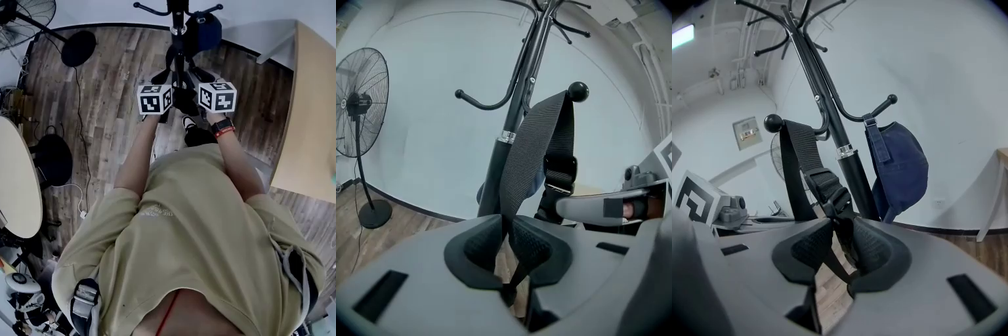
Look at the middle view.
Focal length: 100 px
> Please tell me the depth of the coat rack at (513, 111) as seen from the camera. Answer in m. Roughly is fine. Answer in JSON.
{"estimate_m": 0.18}
> quick q: pixel (425, 146) farther from cam than pixel (449, 99)? Answer in JSON.
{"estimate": true}
> please estimate depth for pixel (424, 104)
Answer in m. Roughly is fine. Answer in JSON.
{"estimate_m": 0.59}
> What is the depth value of pixel (432, 217)? Answer in m. Roughly is fine. Answer in JSON.
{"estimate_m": 1.00}
> Could you estimate how far pixel (431, 186) is from the camera? Answer in m. Roughly is fine. Answer in JSON.
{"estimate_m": 0.86}
> How far does pixel (432, 174) lie from the point of view of this shot? Answer in m. Roughly is fine. Answer in JSON.
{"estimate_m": 0.81}
> More than 2 metres between the camera and pixel (454, 148)? Answer in JSON.
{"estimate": false}
> Between the coat rack at (513, 111) and pixel (425, 146), what's the distance? Answer in m. Roughly is fine. Answer in JSON.
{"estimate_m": 0.88}
